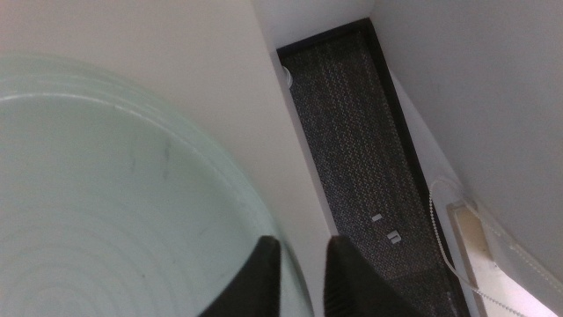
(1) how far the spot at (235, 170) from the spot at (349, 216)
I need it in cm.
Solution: about 75.1 cm
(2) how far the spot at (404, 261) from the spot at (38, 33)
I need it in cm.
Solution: about 84.0 cm
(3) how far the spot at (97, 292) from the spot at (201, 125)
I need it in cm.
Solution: about 7.3 cm
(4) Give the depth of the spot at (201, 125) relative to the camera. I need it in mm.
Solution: about 146 mm
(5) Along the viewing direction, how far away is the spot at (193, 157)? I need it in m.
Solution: about 0.142 m
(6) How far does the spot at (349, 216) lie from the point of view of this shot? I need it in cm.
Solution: about 86.3 cm
